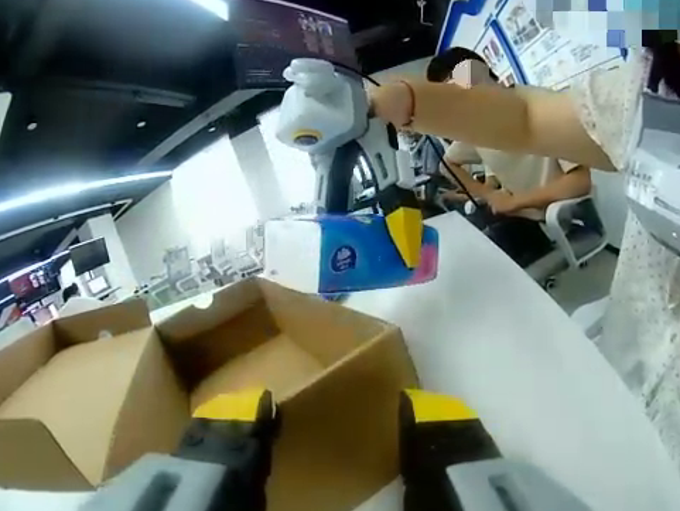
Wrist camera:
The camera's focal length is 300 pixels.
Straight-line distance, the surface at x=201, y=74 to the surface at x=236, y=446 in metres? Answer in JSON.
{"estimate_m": 3.73}
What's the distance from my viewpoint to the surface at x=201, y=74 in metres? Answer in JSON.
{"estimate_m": 2.69}
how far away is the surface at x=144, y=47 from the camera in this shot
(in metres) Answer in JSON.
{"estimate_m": 1.71}
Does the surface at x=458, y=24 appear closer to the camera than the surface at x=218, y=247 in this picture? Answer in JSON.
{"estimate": true}
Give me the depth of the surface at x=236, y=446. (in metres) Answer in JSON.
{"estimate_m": 0.07}
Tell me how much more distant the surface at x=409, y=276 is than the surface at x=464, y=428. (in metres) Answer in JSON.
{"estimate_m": 0.16}
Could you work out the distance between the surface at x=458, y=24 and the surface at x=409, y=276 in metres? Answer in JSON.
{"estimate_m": 3.83}
